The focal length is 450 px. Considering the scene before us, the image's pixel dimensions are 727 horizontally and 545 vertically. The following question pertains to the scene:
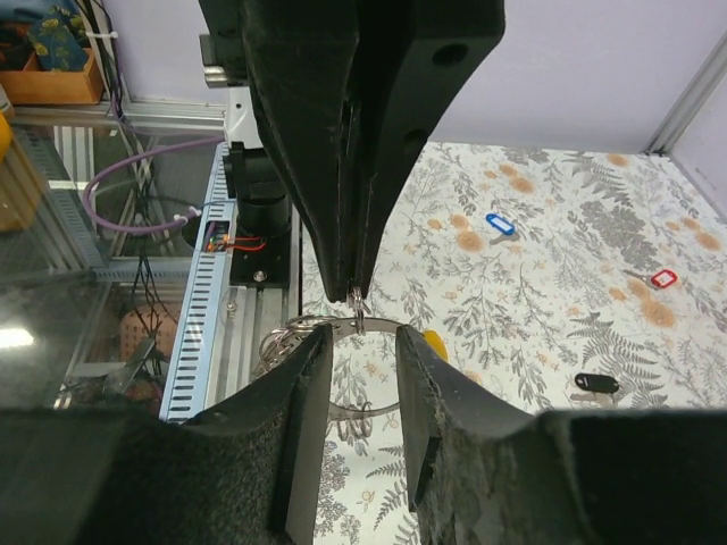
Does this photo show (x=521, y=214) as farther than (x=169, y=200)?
Yes

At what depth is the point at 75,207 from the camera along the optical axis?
0.575 meters

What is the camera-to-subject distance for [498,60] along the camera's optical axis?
2.462ft

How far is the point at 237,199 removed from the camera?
0.480 meters

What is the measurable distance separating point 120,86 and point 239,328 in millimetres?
495

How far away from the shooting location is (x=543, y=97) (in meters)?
0.809

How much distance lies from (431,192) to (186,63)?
0.444 meters

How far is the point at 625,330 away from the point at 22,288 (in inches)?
28.09

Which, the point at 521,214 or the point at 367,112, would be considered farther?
the point at 521,214

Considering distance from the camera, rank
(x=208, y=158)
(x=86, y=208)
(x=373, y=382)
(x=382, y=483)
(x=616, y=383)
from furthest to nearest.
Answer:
(x=208, y=158) → (x=86, y=208) → (x=616, y=383) → (x=373, y=382) → (x=382, y=483)

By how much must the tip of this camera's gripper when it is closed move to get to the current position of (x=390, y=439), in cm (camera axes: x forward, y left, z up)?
(28.3, -2.3, -13.9)

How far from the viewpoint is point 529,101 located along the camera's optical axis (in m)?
0.815

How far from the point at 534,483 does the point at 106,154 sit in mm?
760

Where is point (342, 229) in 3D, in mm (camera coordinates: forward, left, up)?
(151, 8, 16)

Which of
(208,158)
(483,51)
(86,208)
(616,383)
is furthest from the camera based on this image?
(208,158)

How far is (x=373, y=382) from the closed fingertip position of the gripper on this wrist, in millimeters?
333

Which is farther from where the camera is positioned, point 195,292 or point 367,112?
point 195,292

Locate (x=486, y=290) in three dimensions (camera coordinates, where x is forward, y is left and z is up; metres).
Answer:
(0.572, -0.153, -0.016)

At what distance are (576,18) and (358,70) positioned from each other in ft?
2.536

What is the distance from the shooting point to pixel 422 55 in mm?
95

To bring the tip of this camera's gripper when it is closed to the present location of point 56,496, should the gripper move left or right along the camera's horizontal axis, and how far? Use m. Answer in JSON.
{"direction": "left", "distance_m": 0.021}

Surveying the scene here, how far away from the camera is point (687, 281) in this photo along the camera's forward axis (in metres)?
0.633

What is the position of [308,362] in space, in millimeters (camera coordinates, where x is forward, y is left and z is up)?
(107, 14, -20)

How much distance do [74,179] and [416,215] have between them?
18.89 inches

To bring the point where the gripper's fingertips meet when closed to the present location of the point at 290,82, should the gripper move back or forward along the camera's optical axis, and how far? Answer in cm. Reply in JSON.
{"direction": "back", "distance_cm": 5.3}

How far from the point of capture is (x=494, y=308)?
55.4 cm

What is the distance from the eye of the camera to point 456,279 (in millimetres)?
577
